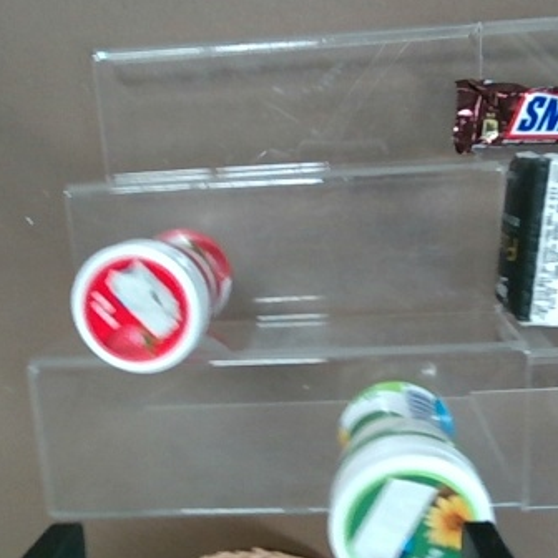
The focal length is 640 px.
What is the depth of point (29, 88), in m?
0.417
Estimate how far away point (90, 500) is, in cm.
31.2
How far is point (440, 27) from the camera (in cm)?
39.5
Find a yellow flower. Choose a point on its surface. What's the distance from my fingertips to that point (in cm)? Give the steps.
Where the fingertips would meet: pixel (276, 528), depth ≈ 15.5 cm
Yellow flower: pixel (447, 518), depth ≈ 21.2 cm
Ahead = object depth - fingertip depth = 21.2 - 15.5 = 5.7 cm
Right of the fingertips ≈ 5.3 cm
Down from the fingertips ≈ 1.7 cm
Total distance = √(ahead² + right² + down²) = √(5.7² + 5.3² + 1.7²) = 8.0 cm
